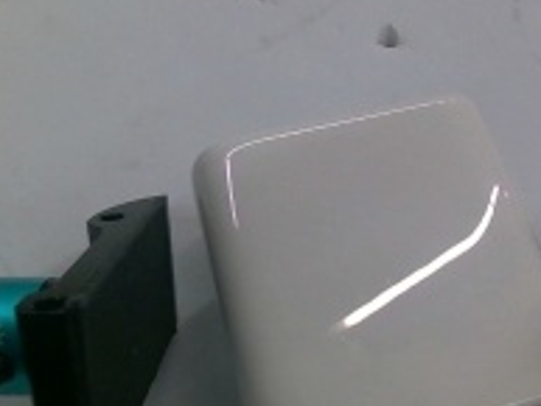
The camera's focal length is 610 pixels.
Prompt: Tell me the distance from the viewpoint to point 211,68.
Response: 131 millimetres

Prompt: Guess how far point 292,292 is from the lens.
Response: 83 millimetres

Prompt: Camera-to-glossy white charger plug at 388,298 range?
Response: 82 millimetres

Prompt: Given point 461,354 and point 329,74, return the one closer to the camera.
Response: point 461,354

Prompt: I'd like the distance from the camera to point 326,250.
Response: 85 millimetres

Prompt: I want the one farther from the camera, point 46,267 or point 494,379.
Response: point 46,267

